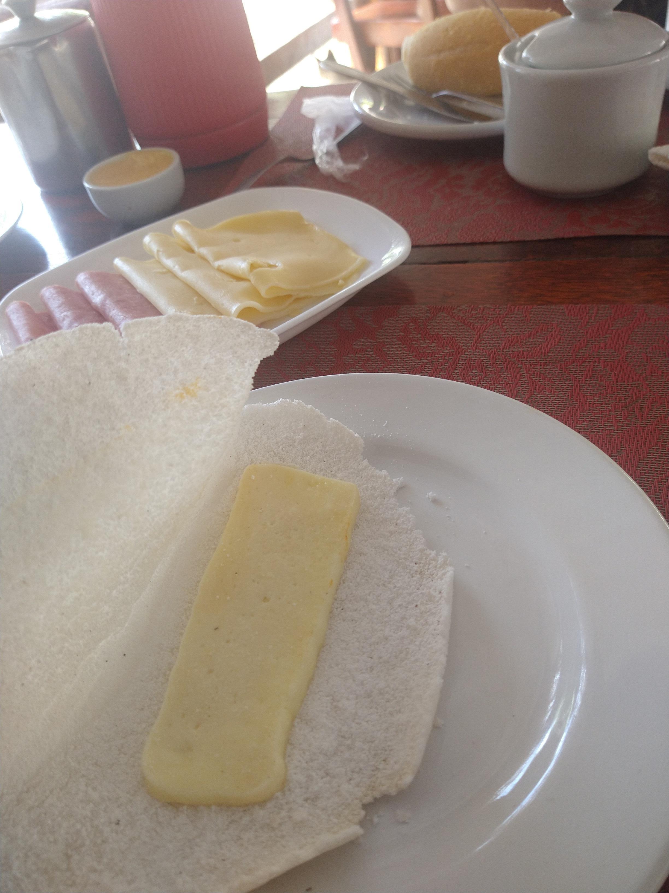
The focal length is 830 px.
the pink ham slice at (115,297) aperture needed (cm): 2.8
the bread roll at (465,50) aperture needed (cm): 6.7
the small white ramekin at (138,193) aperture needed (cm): 7.1
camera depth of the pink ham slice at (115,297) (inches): 21.1
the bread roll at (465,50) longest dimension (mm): 124
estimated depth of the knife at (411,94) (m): 0.680
